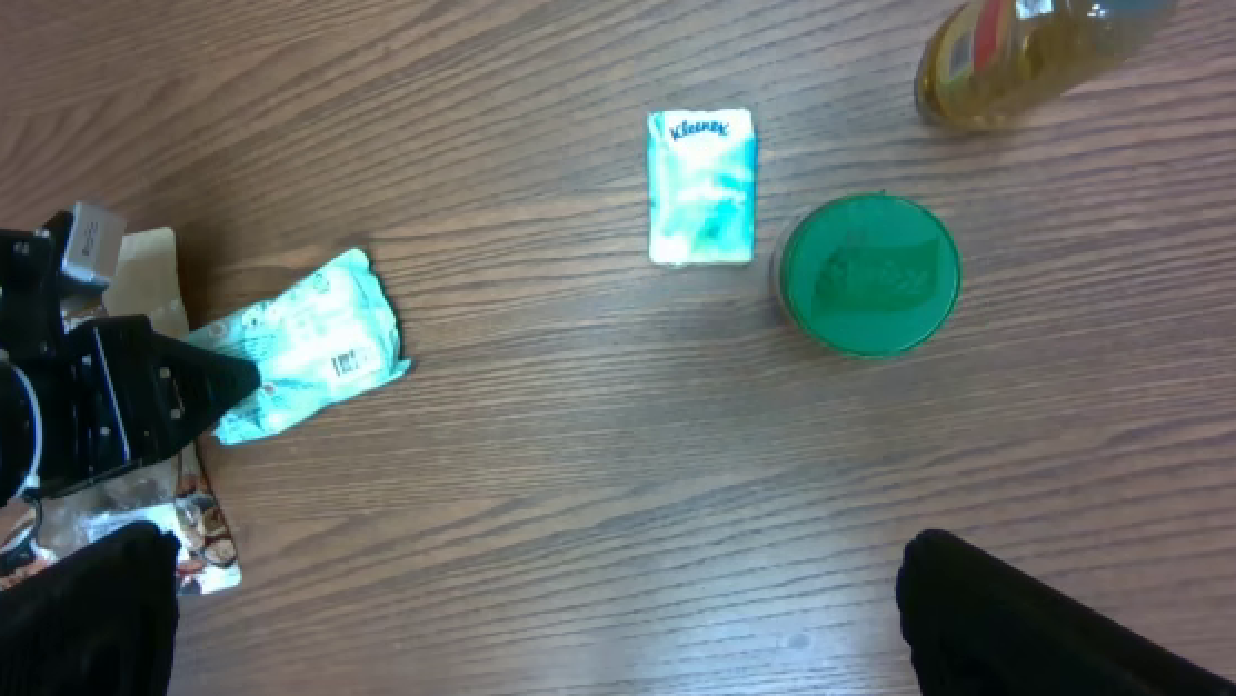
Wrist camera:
Operator: What's the end-to-end length of the Kleenex pack at (699, 185)?
Robot: 74 millimeters.
Operator: Can I get the width of the green-lidded jar?
Robot: 67 millimeters.
Operator: Determine the physical width of the Kleenex pack at (699, 185).
Robot: 51 millimeters.
Operator: Which is farther from the spot the photo was taken from, the bottle or the wipes pack at (307, 348)?
Robot: The wipes pack.
Operator: How far off is the Kleenex pack at (699, 185) from whoever took this picture?
Robot: 350 millimeters.
Operator: Please give distance of the green-lidded jar at (868, 274) from the bottle at (1028, 25).
Robot: 99 millimeters.
